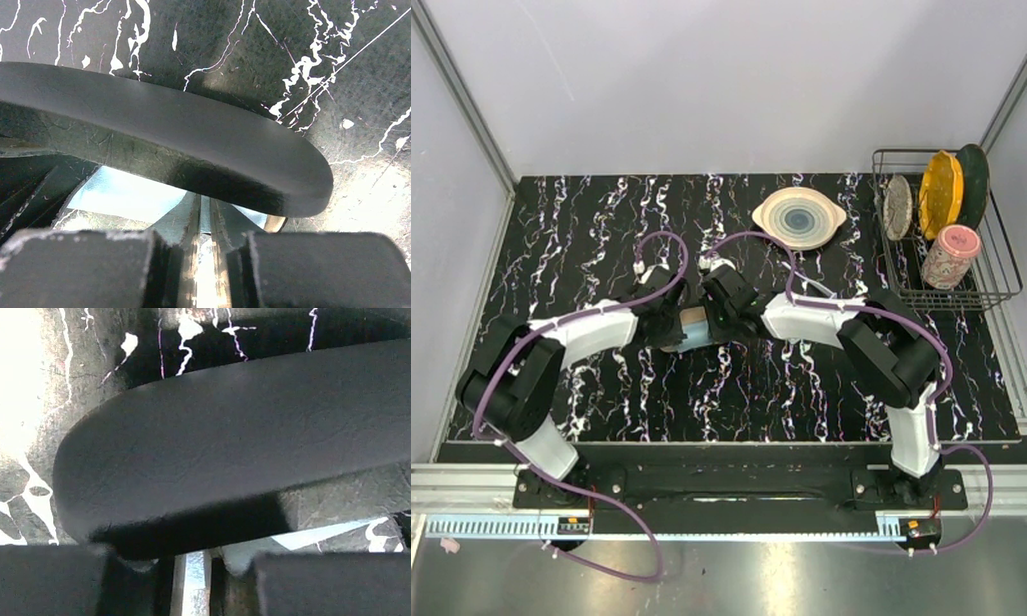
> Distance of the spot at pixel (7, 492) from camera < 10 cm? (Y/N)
N
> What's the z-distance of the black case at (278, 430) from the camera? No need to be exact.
around 8 cm
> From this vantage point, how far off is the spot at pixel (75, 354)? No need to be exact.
around 13 cm
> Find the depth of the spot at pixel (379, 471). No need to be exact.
around 7 cm
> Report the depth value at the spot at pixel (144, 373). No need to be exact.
around 14 cm
